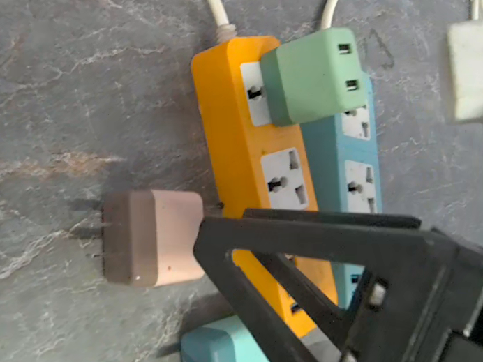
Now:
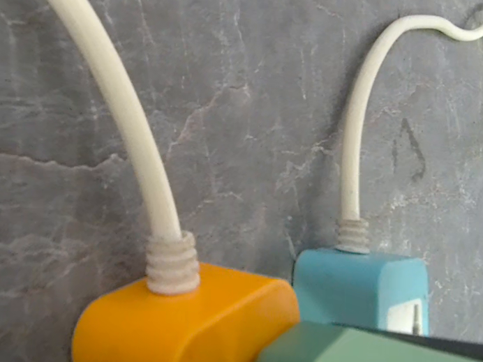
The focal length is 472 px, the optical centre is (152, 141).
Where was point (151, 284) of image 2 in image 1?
[220, 40]
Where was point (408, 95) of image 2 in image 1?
[374, 15]
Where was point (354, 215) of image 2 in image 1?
hidden
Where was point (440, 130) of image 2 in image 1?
[407, 44]
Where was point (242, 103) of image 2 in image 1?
out of view
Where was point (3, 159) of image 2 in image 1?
out of view
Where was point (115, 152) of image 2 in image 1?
out of view
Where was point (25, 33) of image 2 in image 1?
out of view
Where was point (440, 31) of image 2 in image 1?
out of view
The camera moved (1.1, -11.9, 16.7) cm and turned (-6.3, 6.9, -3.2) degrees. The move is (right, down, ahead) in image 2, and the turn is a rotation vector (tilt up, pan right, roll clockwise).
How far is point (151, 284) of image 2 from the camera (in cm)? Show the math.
Same point in image 1: (220, 40)
Lens distortion: small, but non-square pixels can throw off triangulation
Estimated depth ≈ 11.4 cm
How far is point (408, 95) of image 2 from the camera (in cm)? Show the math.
Same point in image 1: (374, 15)
Lens distortion: small, but non-square pixels can throw off triangulation
Estimated depth ≈ 26.5 cm
